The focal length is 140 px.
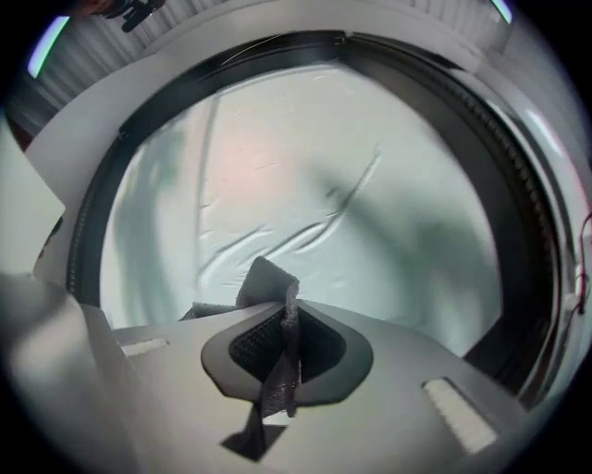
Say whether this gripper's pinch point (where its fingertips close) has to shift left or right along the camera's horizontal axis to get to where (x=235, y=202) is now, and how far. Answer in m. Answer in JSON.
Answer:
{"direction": "left", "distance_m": 0.059}

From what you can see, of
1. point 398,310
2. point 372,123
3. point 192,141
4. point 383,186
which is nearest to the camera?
point 398,310

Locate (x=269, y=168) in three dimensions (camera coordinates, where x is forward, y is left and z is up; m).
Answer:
(0.152, 0.030, 0.077)

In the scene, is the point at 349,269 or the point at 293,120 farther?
the point at 293,120

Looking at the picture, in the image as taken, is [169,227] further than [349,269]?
Yes

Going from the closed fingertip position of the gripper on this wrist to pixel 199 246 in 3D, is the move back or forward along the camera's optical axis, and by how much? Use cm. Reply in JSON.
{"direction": "forward", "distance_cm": 3.3}

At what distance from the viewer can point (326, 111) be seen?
0.552 feet

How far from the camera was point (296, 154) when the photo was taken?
151mm

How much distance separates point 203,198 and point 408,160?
0.256m

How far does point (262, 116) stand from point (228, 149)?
8.4 centimetres

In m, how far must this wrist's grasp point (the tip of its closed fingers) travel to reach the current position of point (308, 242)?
0.053

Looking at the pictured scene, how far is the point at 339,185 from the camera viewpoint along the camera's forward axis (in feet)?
0.431

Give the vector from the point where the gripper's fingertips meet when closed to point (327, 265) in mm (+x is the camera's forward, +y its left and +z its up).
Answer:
(9, -35, 27)

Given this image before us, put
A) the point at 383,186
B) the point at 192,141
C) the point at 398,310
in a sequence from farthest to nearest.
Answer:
the point at 192,141 > the point at 383,186 > the point at 398,310

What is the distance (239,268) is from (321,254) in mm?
78

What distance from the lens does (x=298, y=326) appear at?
88 mm

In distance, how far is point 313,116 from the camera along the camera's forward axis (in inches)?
6.64

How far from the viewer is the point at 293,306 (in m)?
0.093

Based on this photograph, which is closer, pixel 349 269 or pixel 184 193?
pixel 349 269

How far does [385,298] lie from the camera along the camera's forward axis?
10.0 cm

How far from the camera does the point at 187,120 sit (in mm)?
252

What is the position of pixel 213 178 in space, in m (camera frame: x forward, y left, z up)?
(0.165, 0.110, 0.075)

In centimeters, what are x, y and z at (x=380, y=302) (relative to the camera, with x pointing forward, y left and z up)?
(10.0, -7.2, -5.7)

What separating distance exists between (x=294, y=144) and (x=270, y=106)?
12.7 cm

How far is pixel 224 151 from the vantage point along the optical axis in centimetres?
17.7

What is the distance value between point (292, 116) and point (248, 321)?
253 mm
